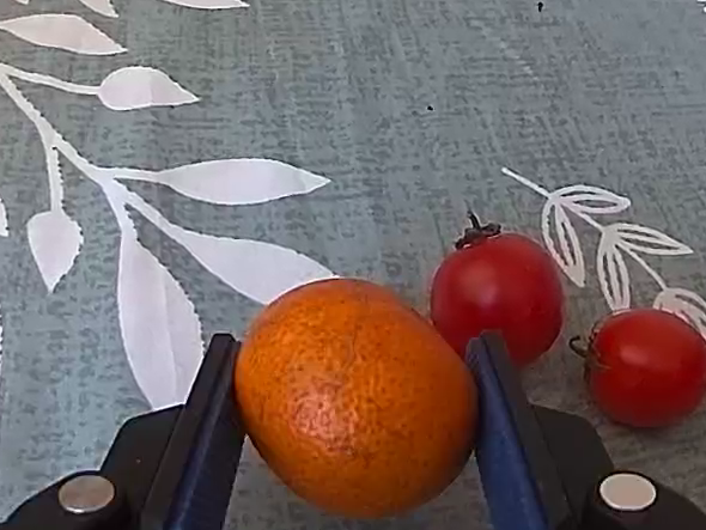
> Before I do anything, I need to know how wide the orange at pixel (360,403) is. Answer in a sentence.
The breadth of the orange at pixel (360,403) is about 3.7 centimeters.
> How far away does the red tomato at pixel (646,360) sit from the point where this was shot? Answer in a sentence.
The red tomato at pixel (646,360) has a depth from the camera of 13.6 centimeters.
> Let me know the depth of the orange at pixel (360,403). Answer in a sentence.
The orange at pixel (360,403) lies at roughly 9.6 centimeters from the camera.
